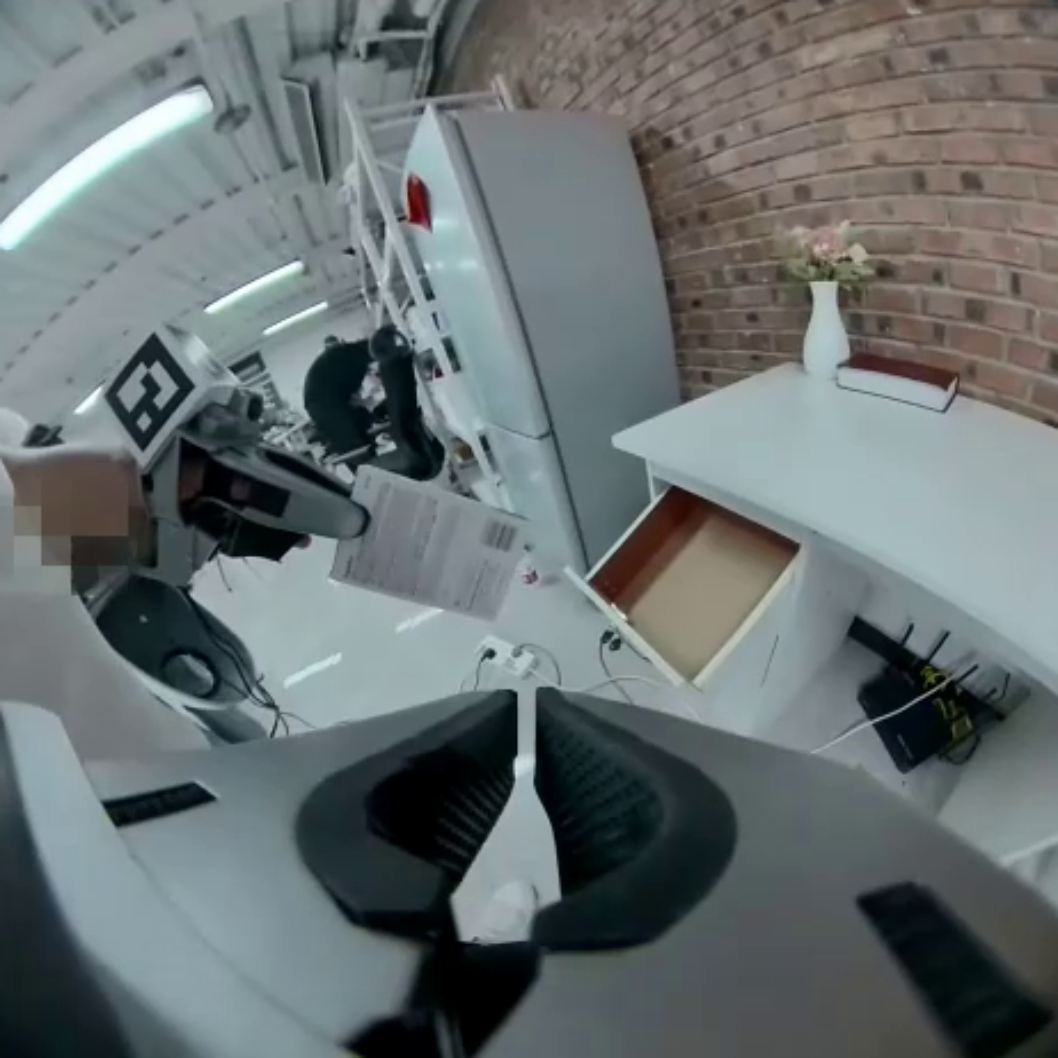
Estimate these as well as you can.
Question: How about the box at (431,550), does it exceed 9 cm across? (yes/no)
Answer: Yes.

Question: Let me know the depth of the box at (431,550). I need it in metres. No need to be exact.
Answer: 0.24

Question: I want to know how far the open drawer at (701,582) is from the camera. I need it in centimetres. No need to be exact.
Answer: 63

